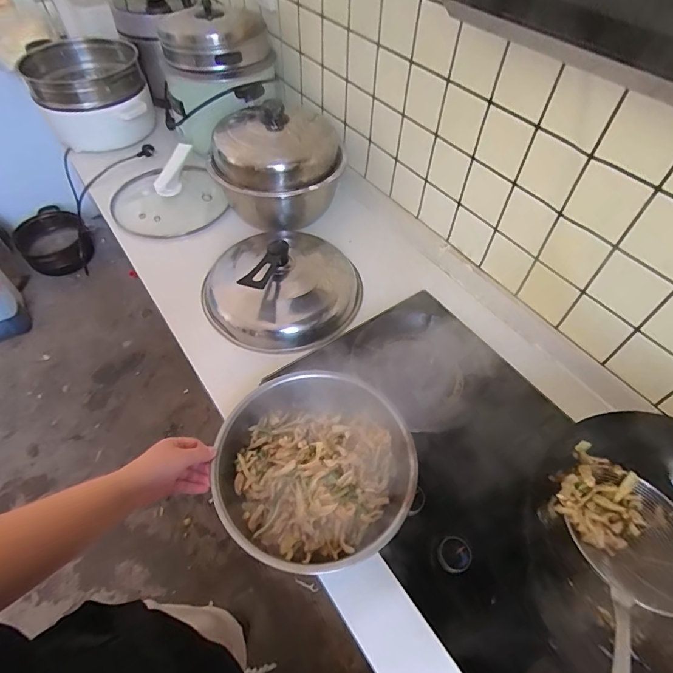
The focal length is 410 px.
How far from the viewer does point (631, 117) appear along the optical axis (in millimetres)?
521

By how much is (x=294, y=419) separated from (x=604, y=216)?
55.2cm

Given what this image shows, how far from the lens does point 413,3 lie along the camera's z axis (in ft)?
2.26

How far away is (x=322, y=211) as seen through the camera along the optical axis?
1002 millimetres

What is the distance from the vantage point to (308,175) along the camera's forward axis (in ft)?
2.89

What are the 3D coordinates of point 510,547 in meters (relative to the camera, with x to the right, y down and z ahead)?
(0.241, 0.292, 0.570)

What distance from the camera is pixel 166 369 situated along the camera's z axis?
1.51m

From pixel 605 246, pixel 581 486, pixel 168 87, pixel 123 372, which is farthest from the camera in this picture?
pixel 123 372

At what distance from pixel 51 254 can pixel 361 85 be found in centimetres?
147.0

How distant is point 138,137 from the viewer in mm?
1139

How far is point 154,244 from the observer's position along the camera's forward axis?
0.97 m

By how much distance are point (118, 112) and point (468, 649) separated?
4.292 feet

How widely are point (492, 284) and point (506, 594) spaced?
53.8 cm

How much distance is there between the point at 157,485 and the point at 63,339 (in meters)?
1.45

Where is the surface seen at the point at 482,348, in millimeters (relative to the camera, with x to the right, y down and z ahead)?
(252, 20, 710)

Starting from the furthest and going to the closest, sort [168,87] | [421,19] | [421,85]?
1. [168,87]
2. [421,85]
3. [421,19]

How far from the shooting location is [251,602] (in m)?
1.16

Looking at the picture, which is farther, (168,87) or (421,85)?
(168,87)

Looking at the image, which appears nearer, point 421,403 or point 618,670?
point 618,670

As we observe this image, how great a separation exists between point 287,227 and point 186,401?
2.730 feet

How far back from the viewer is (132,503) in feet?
1.54

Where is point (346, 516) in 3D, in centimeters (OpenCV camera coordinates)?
(1.4, 24.8, 56.6)

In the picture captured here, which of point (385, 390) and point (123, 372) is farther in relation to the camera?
point (123, 372)
